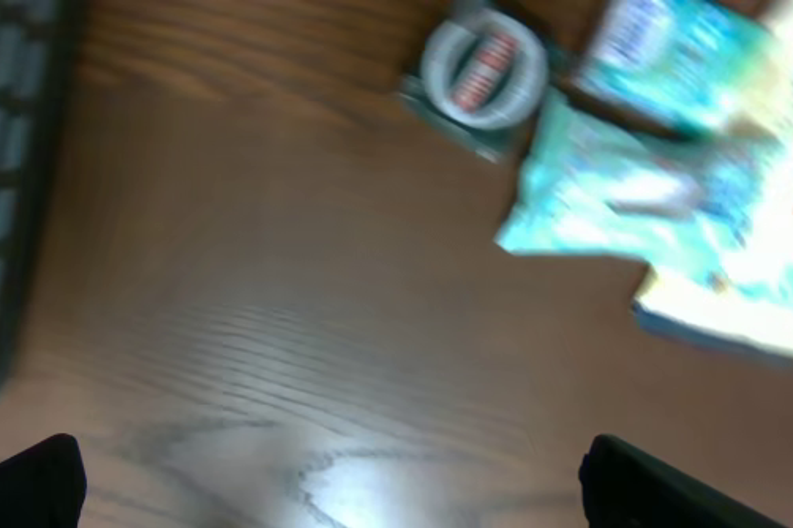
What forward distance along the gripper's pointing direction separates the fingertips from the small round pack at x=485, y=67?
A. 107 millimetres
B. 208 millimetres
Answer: B
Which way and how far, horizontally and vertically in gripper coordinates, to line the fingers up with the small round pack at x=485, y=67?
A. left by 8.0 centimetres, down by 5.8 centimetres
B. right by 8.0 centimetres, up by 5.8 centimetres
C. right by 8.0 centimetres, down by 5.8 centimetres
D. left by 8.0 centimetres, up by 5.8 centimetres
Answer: B
